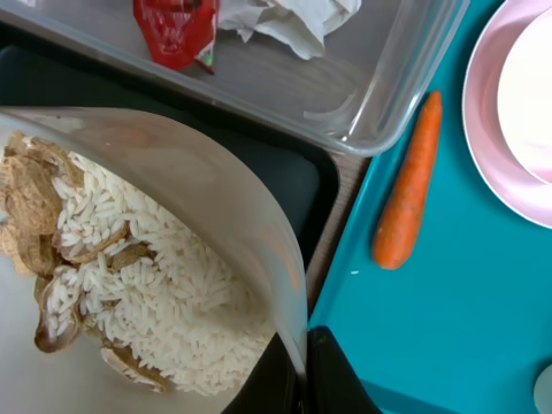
Q1. In this picture, how far from the camera is the spot at column 311, row 148? No need to be exact.
A1. 27 centimeters

Q2. Measure the spot at column 328, row 143 to the spot at column 54, row 268, straight line. No need to be exact.
A2. 12 centimeters

Q3. Between the spot at column 54, row 268 and the spot at column 431, row 298, which is further from where the shot was taken?
A3. The spot at column 431, row 298

